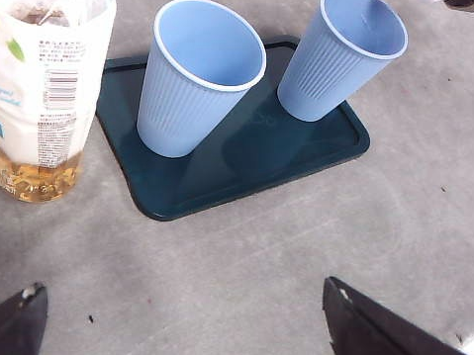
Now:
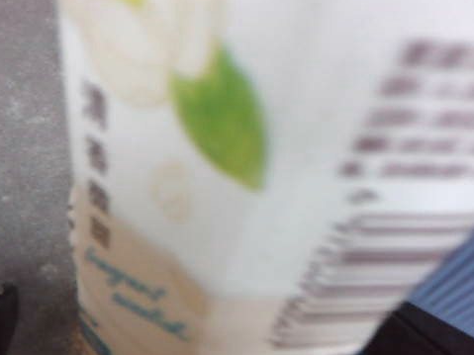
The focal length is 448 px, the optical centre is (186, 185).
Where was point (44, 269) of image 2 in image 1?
out of view
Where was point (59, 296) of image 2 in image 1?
out of view
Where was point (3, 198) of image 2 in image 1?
out of view
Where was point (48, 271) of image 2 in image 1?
out of view
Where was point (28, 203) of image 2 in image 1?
out of view
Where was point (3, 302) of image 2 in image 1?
on the gripper
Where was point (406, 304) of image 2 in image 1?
on the gripper
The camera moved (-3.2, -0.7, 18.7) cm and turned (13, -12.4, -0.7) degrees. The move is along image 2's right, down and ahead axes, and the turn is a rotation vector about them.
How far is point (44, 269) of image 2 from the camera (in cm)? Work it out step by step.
Match in image 1: out of view, so can't triangulate
Estimated depth ≈ 18.7 cm
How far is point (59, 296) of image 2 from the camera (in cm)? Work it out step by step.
Match in image 1: out of view, so can't triangulate
Estimated depth ≈ 18.1 cm
